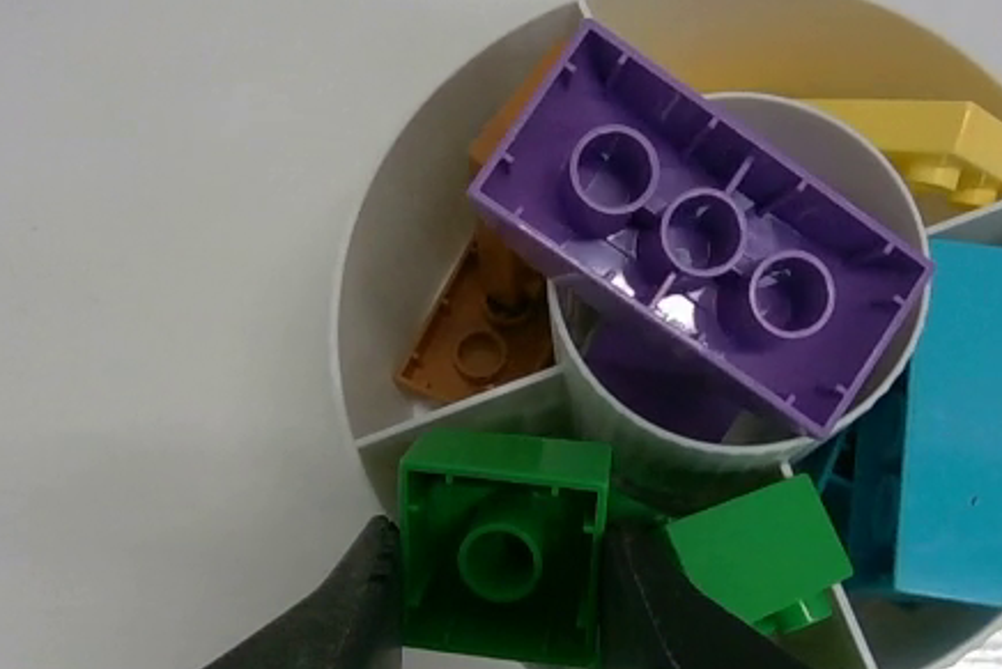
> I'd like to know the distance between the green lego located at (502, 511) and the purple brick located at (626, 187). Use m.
0.052
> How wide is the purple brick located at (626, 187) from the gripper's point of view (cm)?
3.2
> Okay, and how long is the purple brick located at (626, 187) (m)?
0.064
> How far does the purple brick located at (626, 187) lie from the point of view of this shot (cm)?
13.7
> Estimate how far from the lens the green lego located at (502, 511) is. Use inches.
5.2
